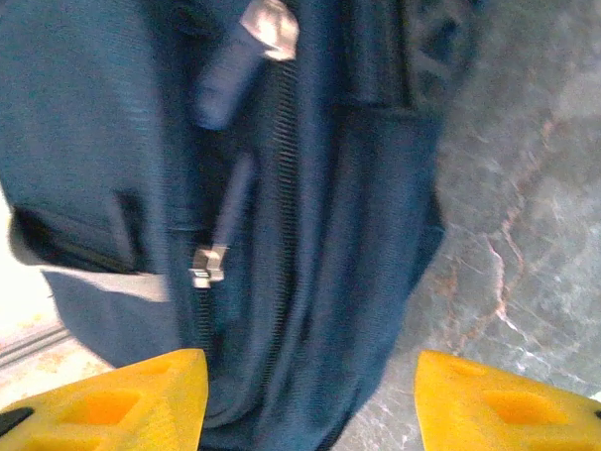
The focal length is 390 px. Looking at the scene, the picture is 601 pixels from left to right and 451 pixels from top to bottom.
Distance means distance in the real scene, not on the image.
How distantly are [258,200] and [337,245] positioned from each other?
0.091 feet

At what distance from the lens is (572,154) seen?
13.5 cm

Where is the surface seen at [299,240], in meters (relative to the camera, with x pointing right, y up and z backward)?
(0.000, -0.005, -0.119)

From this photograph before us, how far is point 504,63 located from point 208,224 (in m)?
0.123

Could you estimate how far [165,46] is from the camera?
0.344ft

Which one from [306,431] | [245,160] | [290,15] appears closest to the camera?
[290,15]

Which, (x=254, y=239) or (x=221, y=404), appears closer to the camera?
(x=254, y=239)

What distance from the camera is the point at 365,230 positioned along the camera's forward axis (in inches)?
4.56

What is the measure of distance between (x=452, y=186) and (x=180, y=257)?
11.9 centimetres

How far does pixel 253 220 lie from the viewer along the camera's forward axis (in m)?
0.123

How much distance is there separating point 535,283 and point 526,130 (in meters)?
0.064

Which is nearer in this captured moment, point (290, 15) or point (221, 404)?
point (290, 15)

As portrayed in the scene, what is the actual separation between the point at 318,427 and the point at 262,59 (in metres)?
0.131

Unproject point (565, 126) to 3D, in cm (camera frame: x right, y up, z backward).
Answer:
(9.4, 3.5, -13.4)

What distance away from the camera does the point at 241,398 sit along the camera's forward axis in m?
0.148

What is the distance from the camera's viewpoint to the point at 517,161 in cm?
14.9

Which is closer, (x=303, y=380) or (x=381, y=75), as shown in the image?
(x=381, y=75)

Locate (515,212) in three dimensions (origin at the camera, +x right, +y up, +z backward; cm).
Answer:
(8.8, 0.5, -15.6)

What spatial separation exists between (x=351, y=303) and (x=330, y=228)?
0.027m

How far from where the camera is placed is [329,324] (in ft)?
0.412

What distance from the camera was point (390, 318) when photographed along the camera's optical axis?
12.4cm

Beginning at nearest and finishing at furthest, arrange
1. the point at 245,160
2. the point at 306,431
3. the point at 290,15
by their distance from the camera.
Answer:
1. the point at 290,15
2. the point at 245,160
3. the point at 306,431

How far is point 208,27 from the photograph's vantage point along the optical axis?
4.17 inches
